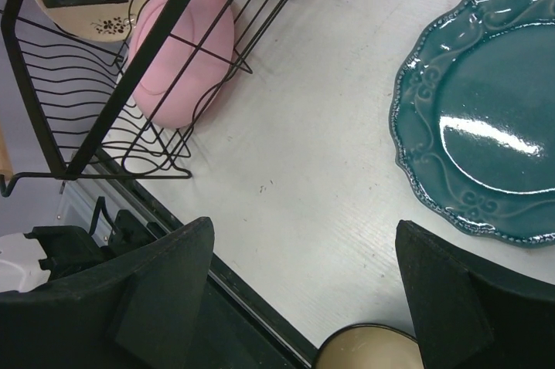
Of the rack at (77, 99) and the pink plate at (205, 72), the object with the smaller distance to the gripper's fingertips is the pink plate.
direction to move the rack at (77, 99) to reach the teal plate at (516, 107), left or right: right
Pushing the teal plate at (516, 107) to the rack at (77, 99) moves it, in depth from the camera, farther
